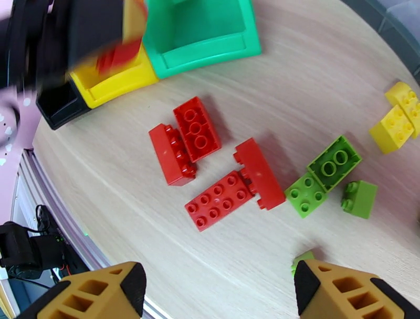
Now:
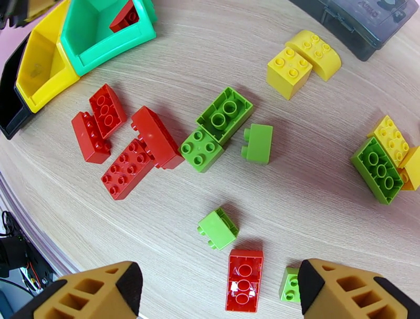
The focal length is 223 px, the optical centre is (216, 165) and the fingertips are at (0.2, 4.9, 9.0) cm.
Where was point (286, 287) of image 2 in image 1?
out of view
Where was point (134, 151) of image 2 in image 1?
[233, 185]
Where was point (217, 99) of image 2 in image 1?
[330, 146]
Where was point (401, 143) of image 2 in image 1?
out of view
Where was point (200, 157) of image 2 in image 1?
[307, 204]
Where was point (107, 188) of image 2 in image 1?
[192, 218]
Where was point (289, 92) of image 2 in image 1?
[390, 150]
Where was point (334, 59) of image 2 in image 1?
out of view
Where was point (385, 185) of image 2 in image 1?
out of view
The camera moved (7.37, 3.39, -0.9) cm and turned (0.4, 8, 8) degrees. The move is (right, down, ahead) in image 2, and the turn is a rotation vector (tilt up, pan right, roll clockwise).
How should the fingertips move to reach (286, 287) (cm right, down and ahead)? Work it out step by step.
In image 1: out of view, so can't triangulate
Depth ≈ 18.0 cm
Right of the camera ≈ 6.7 cm
Down from the camera ≈ 11.8 cm
Offset = (right, down, depth) − fingertips = (6.7, 11.8, 18.0) − (0.2, 4.9, 9.0) = (6.5, 6.9, 9.0) cm
Between the fingers? no
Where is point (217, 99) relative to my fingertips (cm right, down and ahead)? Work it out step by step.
In image 1: (330, 146)
Lens distortion: too large to triangulate
Depth ≈ 20.3 cm
Right of the camera ≈ 0.1 cm
Down from the camera ≈ -6.2 cm
Offset = (right, down, depth) − fingertips = (0.1, -6.2, 20.3) − (0.2, 4.9, 9.0) = (-0.1, -11.1, 11.3) cm
Between the fingers? no
